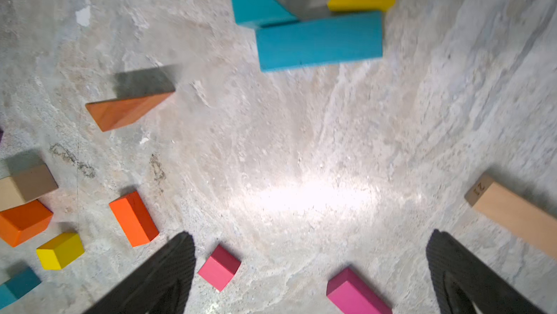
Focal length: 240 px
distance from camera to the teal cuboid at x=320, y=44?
170 mm
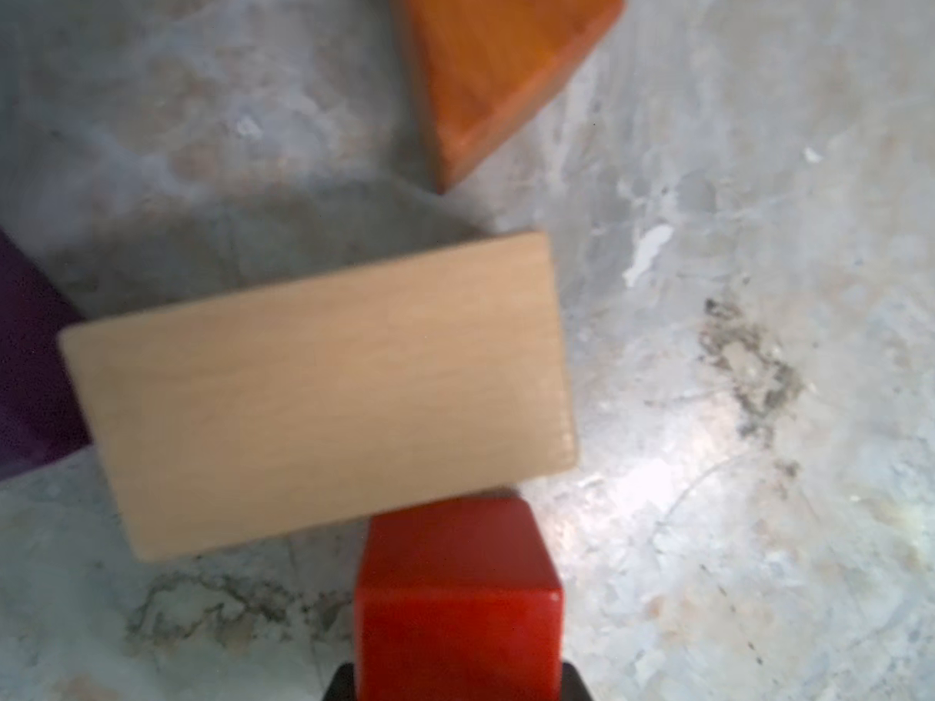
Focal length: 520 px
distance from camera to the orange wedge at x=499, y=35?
56 mm
